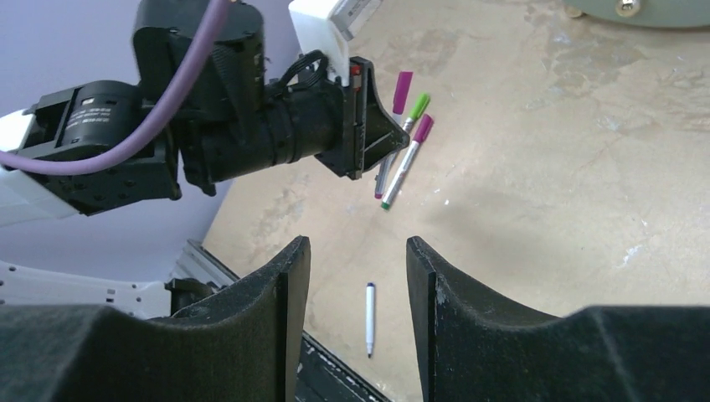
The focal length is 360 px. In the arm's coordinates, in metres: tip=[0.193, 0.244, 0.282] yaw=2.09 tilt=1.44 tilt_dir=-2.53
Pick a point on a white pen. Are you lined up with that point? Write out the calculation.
White pen: at (371, 285)
Spot straight below the gripper: (529, 333)
Error right in the image ≈ -0.173 m
Error up in the image ≈ 0.077 m
Image right, in the arm's axes = (cos(yaw), sin(yaw)) = (cos(2.09), sin(2.09)) = (-0.496, 0.868)
Image up, in the arm's axes = (-sin(yaw), cos(yaw)) = (-0.868, -0.496)
Move = error right × image right + error up × image up = -0.173 × (-0.496, 0.868) + 0.077 × (-0.868, -0.496) = (0.019, -0.188) m
Target = tip + move = (0.193, 0.244) + (0.019, -0.188) = (0.212, 0.056) m
Length of the move = √(0.019² + (-0.188)²) = 0.189 m
Lined up (within 0.02 m)? 0.189 ≥ 0.02, so no
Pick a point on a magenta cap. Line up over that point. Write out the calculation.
Magenta cap: at (427, 121)
Spot straight below the gripper: (529, 333)
Error right in the image ≈ -0.065 m
Error up in the image ≈ 0.278 m
Image right, in the arm's axes = (cos(yaw), sin(yaw)) = (cos(2.09), sin(2.09)) = (-0.496, 0.868)
Image up, in the arm's axes = (-sin(yaw), cos(yaw)) = (-0.868, -0.496)
Move = error right × image right + error up × image up = -0.065 × (-0.496, 0.868) + 0.278 × (-0.868, -0.496) = (-0.209, -0.194) m
Target = tip + move = (0.193, 0.244) + (-0.209, -0.194) = (-0.016, 0.050) m
Length of the move = √((-0.209)² + (-0.194)²) = 0.285 m
Lined up before the move (within 0.02 m)? 0.285 ≥ 0.02, so no
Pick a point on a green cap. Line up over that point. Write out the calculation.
Green cap: at (422, 100)
Spot straight below the gripper: (529, 333)
Error right in the image ≈ -0.067 m
Error up in the image ≈ 0.317 m
Image right, in the arm's axes = (cos(yaw), sin(yaw)) = (cos(2.09), sin(2.09)) = (-0.496, 0.868)
Image up, in the arm's axes = (-sin(yaw), cos(yaw)) = (-0.868, -0.496)
Move = error right × image right + error up × image up = -0.067 × (-0.496, 0.868) + 0.317 × (-0.868, -0.496) = (-0.242, -0.215) m
Target = tip + move = (0.193, 0.244) + (-0.242, -0.215) = (-0.049, 0.029) m
Length of the move = √((-0.242)² + (-0.215)²) = 0.324 m
Lined up before the move (within 0.02 m)? 0.324 ≥ 0.02, so no
